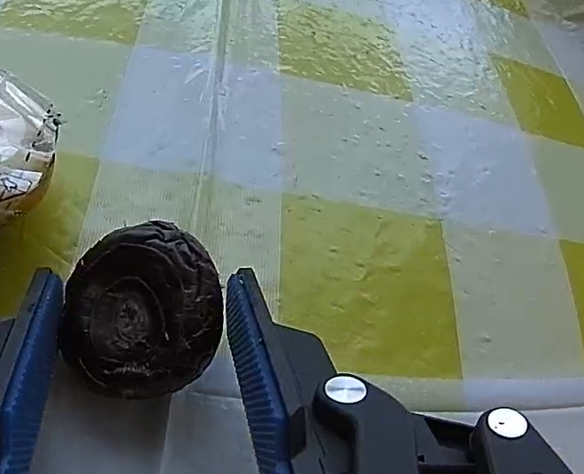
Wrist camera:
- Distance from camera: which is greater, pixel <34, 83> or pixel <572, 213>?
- Pixel <572, 213>.
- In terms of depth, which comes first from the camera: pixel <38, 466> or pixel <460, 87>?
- Pixel <38, 466>.
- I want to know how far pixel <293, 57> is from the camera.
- 206 mm.
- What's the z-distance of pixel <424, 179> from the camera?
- 189 mm.
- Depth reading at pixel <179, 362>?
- 109 mm.
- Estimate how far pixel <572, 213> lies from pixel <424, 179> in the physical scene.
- 76 mm.
